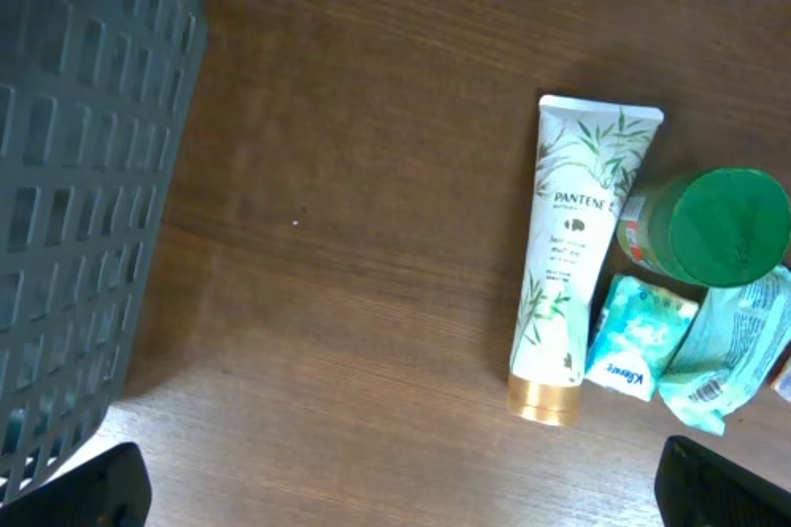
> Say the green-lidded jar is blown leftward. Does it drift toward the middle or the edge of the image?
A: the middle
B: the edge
A
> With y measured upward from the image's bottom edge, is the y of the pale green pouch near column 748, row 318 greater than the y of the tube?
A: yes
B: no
B
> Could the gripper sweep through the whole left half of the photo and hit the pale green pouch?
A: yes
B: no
B
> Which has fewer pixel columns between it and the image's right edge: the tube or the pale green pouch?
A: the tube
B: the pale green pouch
B
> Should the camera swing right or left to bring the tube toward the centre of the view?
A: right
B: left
A
